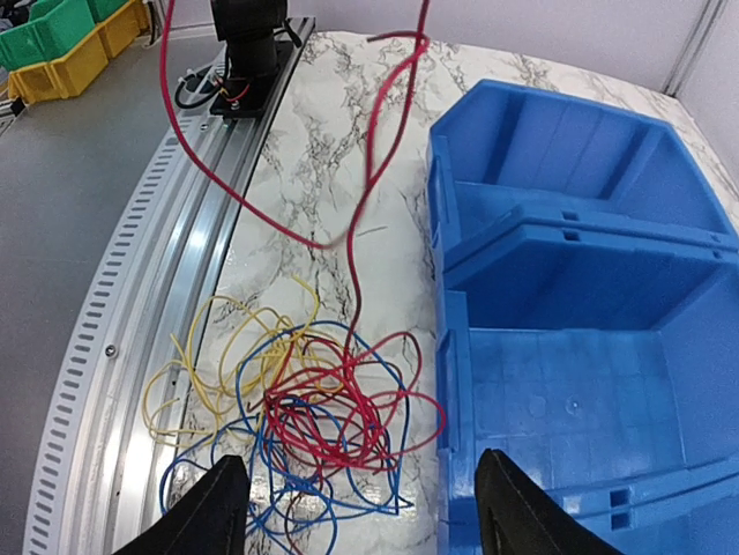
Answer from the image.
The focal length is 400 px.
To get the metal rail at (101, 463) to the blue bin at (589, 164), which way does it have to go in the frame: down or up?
Up
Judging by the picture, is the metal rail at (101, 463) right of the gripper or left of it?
Left
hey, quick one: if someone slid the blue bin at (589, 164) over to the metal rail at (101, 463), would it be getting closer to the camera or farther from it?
Closer
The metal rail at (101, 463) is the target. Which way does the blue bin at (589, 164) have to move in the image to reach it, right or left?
Left
